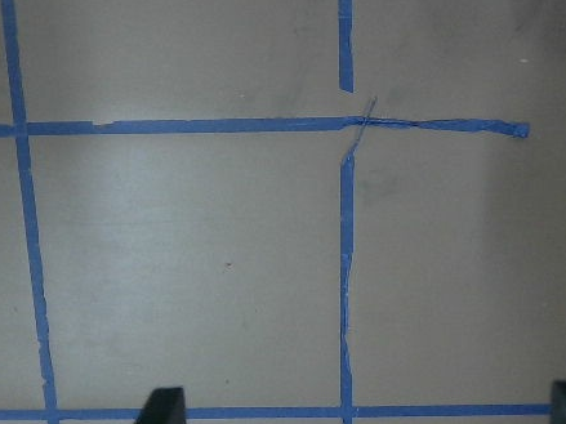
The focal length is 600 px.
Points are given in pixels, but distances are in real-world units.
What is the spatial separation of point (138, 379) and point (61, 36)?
27.5cm

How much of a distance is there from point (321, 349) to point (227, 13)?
0.27 metres

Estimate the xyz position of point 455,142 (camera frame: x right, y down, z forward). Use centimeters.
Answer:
(12.9, -5.2, 43.9)

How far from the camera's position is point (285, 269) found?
0.47m

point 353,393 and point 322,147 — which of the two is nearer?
point 322,147

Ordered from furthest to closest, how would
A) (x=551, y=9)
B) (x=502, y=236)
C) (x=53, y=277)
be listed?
(x=53, y=277) → (x=502, y=236) → (x=551, y=9)

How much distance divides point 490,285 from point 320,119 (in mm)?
187

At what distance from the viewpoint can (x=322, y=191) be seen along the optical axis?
454mm

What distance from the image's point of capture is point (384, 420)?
0.50m

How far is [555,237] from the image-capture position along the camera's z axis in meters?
0.45

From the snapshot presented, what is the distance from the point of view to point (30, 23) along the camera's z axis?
43.9 cm

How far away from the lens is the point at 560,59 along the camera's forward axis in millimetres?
420

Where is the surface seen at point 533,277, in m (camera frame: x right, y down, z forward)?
(0.196, 0.052, 0.460)

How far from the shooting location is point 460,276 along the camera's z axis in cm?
46.4

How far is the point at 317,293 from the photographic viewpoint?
0.47 m

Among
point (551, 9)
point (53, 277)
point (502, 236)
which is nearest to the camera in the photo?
point (551, 9)

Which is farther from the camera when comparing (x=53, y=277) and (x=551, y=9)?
(x=53, y=277)

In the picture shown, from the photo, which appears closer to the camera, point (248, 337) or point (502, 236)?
point (502, 236)

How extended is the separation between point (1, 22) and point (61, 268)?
0.19 m

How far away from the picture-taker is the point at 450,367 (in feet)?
1.58

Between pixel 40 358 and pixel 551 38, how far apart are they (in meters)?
0.47

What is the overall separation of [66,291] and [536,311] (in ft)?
1.22

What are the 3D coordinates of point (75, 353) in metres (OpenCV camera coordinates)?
(-0.167, 0.114, 0.500)
